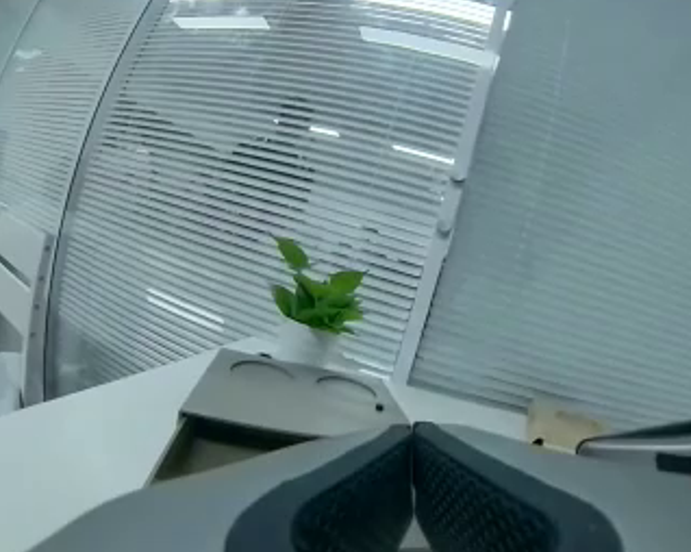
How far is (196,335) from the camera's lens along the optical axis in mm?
771

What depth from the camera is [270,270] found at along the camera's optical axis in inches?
28.41

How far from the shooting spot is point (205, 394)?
31.3 cm

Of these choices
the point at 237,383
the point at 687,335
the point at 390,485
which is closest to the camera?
the point at 390,485

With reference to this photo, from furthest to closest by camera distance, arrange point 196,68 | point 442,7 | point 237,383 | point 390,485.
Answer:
1. point 196,68
2. point 442,7
3. point 237,383
4. point 390,485

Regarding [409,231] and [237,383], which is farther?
[409,231]

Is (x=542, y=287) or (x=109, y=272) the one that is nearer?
(x=542, y=287)

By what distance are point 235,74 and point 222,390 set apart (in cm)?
77.1

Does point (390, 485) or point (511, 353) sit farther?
point (511, 353)

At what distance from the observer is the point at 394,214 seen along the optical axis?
0.655 m

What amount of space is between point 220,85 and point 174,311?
0.574m

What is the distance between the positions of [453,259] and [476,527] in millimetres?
597

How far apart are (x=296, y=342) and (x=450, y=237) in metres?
0.351

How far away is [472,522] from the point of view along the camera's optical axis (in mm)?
70

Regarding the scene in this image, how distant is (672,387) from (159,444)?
3.082 feet

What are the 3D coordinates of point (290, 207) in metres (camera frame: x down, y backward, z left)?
(-0.148, -0.712, 0.122)

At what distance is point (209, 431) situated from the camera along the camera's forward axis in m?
0.315

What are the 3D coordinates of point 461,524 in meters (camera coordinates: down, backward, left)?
(0.071, -0.075, -0.030)

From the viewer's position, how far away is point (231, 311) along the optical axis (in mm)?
746

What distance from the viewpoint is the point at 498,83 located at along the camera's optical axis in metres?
0.605

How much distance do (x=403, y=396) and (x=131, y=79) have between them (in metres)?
1.155

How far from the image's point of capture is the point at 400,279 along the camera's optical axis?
650 millimetres

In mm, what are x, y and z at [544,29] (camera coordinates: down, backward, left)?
(-602, -576, -449)
